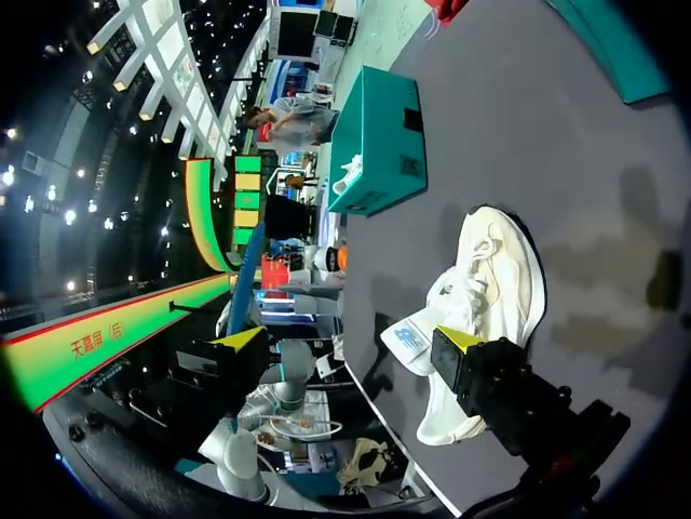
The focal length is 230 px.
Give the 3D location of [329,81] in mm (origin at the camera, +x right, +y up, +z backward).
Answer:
(-523, 4861, -5332)

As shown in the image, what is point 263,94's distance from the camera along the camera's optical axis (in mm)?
6392

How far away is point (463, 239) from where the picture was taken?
244mm

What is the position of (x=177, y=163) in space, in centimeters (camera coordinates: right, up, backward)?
(-549.0, 275.8, -548.7)

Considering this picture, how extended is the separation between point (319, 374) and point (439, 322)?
2.17 metres

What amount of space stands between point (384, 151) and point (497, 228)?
0.27m

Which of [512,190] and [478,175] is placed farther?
[478,175]

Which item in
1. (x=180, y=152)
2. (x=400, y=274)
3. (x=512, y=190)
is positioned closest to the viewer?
(x=512, y=190)

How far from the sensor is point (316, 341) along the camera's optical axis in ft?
8.79

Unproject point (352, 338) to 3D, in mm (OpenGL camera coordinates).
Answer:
(19, -360, -873)

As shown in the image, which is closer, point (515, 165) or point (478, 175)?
point (515, 165)

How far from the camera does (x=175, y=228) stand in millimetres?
5839

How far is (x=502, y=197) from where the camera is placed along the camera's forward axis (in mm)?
248

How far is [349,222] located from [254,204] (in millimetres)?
7002

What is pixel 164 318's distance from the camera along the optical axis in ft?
15.68

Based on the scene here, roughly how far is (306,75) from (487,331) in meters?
8.33

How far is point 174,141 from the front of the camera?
502.0 centimetres

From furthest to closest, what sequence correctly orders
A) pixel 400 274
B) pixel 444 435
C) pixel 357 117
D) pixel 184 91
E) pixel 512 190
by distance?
1. pixel 184 91
2. pixel 357 117
3. pixel 400 274
4. pixel 512 190
5. pixel 444 435

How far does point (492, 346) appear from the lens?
0.220 ft

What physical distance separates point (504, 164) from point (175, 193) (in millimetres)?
8043

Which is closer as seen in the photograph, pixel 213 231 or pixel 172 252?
pixel 172 252

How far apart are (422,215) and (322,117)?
73.93 inches

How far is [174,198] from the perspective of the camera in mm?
5625
